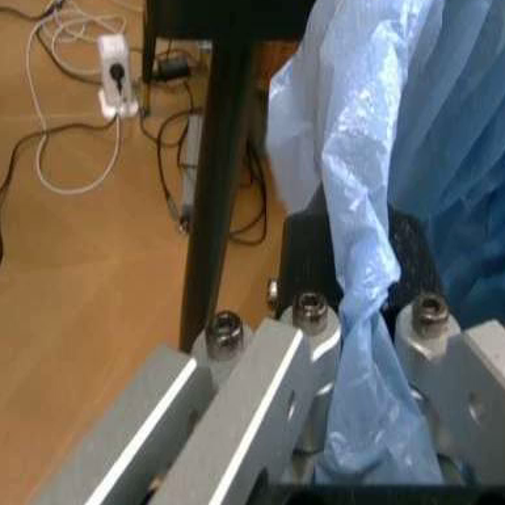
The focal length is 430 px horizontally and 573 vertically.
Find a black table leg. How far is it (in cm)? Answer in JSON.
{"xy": [224, 122], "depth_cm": 39.0}
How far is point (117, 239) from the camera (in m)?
0.999
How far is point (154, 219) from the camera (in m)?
1.051
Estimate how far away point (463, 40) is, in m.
0.134
